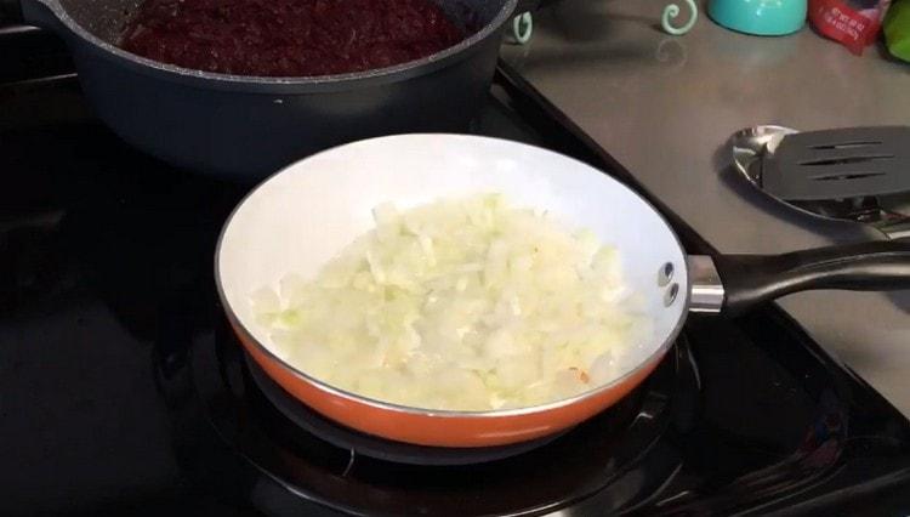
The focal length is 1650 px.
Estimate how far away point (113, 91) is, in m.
1.014
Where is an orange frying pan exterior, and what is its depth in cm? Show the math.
Position in the image: (445, 420)
Opposite edges: (256, 362), (635, 387)
Apparent size = √((635 - 256)² + (387 - 362)²) = 380 px
Actual size ≈ 19.0 cm
Depth = focal length · actual size / apparent size = 1650 · 19.0 / 380 = 82.5 cm
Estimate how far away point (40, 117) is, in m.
1.157
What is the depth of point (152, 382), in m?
0.912
